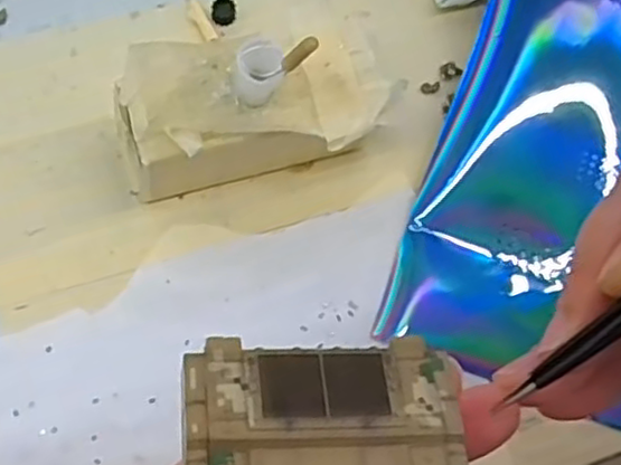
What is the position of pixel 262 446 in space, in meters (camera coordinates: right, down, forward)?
(-0.009, 0.037, 0.126)

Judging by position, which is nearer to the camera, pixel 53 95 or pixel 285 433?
pixel 285 433

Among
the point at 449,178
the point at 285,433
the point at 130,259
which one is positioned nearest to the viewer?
the point at 285,433

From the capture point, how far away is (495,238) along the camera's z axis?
252 millimetres

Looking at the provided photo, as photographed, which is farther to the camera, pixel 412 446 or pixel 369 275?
pixel 369 275

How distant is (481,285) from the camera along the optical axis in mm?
246

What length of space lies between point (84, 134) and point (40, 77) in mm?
27

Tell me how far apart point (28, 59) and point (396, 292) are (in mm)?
148

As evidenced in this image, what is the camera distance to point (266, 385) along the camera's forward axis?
13.1 centimetres

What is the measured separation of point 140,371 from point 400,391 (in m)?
0.108

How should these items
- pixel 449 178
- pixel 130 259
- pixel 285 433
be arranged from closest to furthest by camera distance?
pixel 285 433 → pixel 130 259 → pixel 449 178

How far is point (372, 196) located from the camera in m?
0.251

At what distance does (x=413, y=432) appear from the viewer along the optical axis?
0.437ft

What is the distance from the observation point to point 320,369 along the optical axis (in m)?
0.135

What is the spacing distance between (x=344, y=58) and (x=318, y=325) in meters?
0.084

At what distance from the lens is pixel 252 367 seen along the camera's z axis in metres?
0.132

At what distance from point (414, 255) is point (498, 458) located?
6.8 cm

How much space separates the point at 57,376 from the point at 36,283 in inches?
1.19

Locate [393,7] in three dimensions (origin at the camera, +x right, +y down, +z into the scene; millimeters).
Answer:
(30, -83, 277)

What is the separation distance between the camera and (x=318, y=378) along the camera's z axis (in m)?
0.134

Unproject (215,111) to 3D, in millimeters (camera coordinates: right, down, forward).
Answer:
(-28, -36, 214)

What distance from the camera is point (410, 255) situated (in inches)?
9.70

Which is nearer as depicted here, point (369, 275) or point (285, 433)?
point (285, 433)
